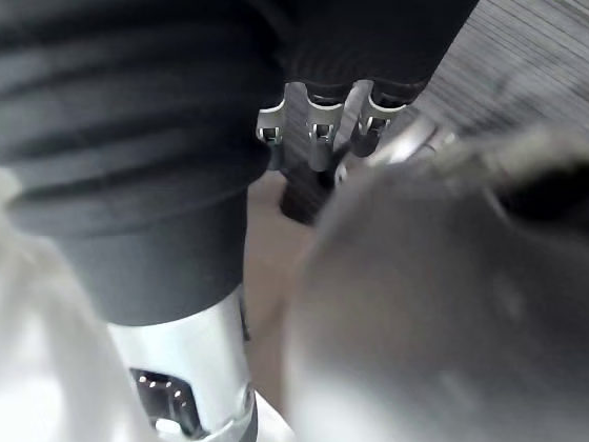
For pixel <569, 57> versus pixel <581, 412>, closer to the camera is pixel <581, 412>.
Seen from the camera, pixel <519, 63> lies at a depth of 48.7 cm.
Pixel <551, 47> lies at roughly 47.0 cm from the camera.
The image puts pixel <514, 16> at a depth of 48.5 cm.
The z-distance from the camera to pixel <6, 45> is 3.9 cm.
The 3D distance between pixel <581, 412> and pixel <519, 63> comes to 54.7 cm.
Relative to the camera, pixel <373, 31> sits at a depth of 7.6 cm.
